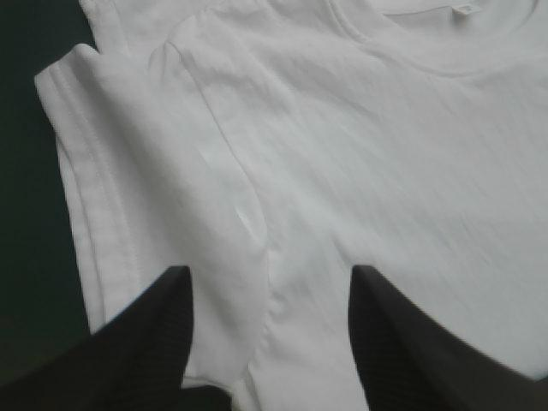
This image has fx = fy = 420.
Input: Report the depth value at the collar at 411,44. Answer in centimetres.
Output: 27.7
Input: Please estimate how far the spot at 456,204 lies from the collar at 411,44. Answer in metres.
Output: 0.108
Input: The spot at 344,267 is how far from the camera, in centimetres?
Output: 23.3
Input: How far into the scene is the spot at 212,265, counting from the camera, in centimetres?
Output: 21.6
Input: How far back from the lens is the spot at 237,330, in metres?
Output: 0.211
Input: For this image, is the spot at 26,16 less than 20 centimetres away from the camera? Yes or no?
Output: no
